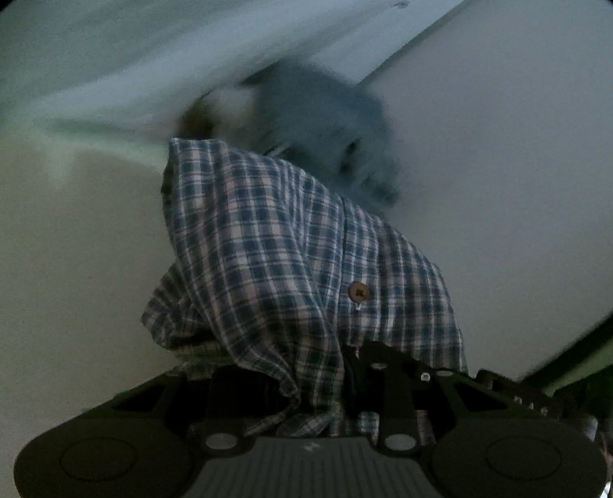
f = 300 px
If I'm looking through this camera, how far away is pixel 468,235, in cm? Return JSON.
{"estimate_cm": 47.2}
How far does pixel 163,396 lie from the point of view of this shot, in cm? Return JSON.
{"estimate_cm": 7.2}
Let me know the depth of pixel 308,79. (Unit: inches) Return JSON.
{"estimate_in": 16.2}
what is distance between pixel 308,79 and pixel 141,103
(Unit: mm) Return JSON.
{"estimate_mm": 289}
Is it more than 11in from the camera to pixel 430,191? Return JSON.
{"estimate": true}
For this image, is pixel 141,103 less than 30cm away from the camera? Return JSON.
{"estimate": false}
